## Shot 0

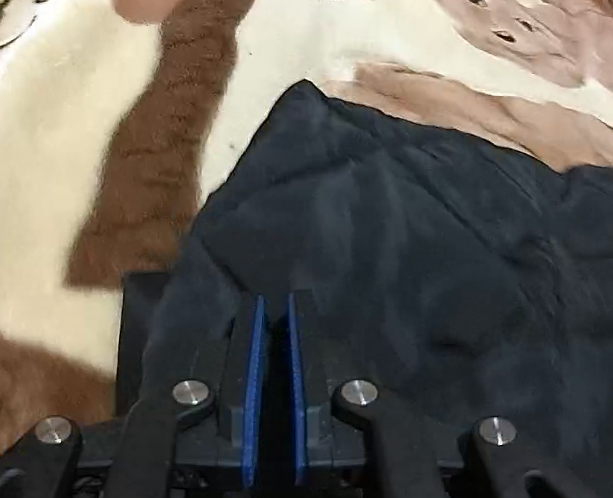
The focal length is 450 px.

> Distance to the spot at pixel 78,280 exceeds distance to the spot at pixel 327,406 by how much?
That's about 11.7 centimeters.
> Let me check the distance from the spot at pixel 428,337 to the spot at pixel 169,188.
16.6 centimeters
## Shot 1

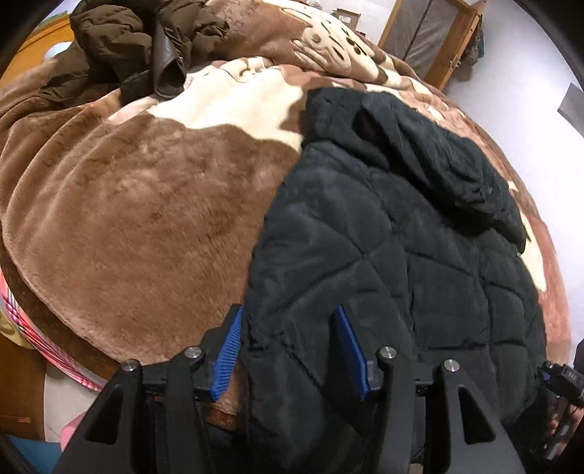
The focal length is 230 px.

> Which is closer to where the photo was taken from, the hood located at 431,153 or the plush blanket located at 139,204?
Going with the plush blanket.
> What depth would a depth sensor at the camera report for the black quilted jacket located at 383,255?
Its depth is about 15.7 centimeters.
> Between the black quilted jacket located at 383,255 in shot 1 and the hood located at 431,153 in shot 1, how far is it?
Just about 18.4 centimeters.
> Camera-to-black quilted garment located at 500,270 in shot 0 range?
Its depth is about 13.7 centimeters.
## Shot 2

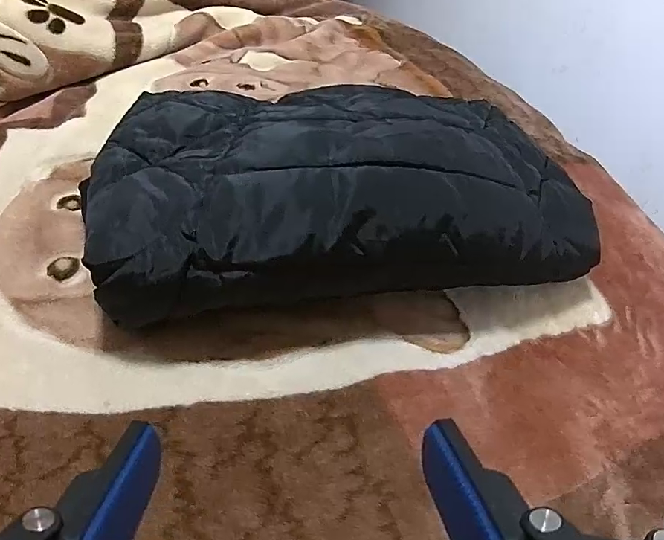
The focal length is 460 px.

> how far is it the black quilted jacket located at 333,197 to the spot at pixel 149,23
Roughly 74.7 centimeters.
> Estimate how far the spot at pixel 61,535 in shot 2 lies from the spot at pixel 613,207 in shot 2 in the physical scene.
It comes to 70.0 centimeters.
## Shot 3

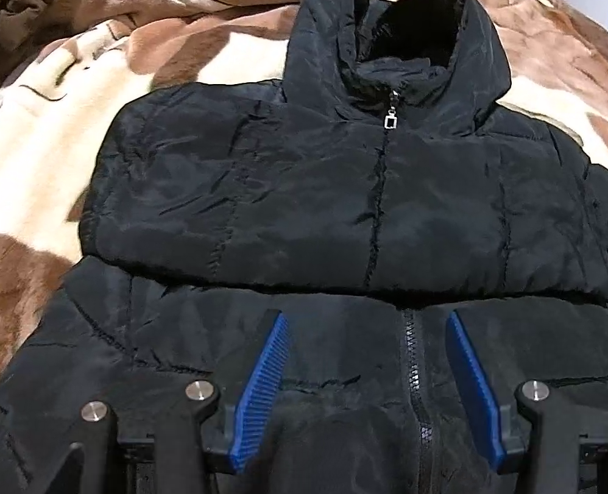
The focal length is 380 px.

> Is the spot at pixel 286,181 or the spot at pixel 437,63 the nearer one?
The spot at pixel 286,181.
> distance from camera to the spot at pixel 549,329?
It's about 21.1 centimeters away.
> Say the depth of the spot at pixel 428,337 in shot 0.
Estimated at 13.0 centimeters.
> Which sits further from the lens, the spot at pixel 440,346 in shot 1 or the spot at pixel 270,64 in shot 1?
Farther: the spot at pixel 270,64 in shot 1
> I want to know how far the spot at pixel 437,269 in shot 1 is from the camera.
About 18.0 centimeters.
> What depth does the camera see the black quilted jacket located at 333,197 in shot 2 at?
Close to 33.3 centimeters.
